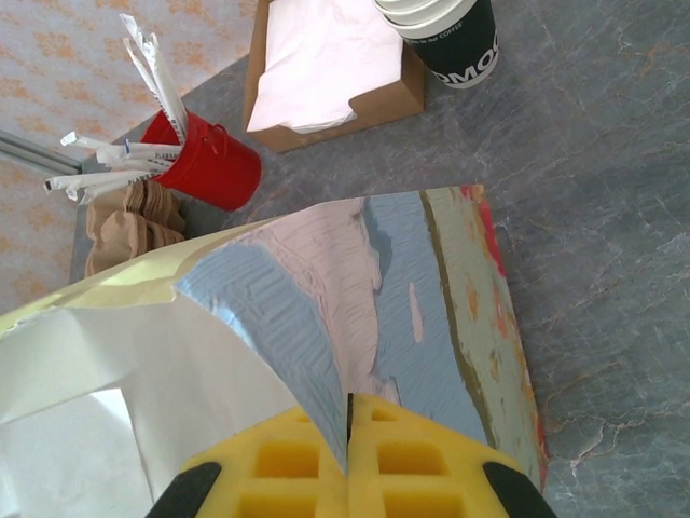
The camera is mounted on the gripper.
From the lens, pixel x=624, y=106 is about 33.6 centimetres away.
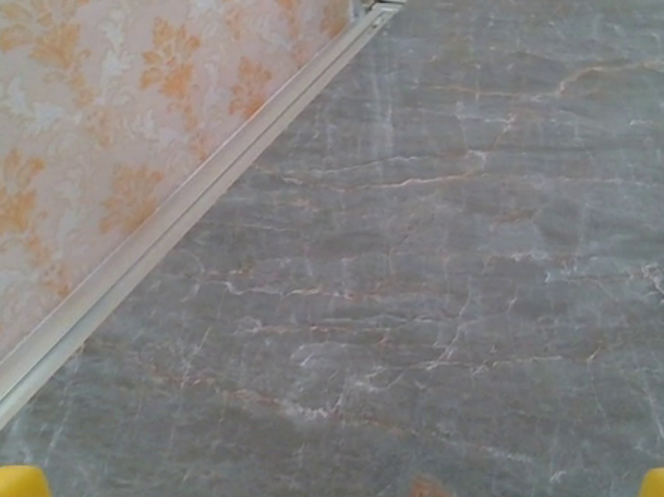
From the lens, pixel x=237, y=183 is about 34.2 centimetres away.
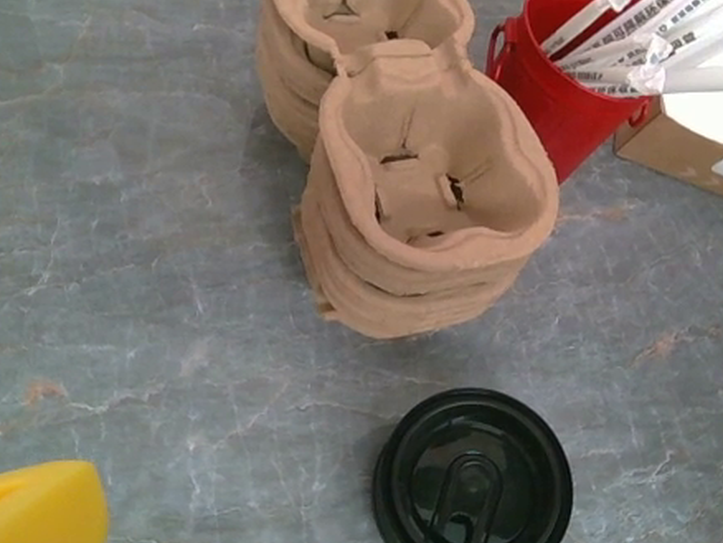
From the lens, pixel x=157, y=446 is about 34.7 centimetres away.
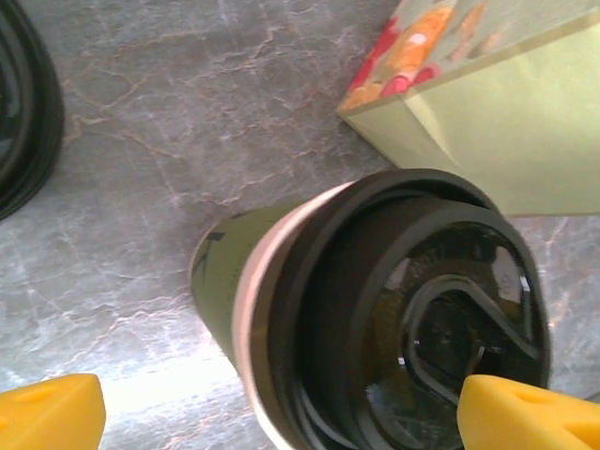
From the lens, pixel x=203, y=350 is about 21.3 centimetres away.
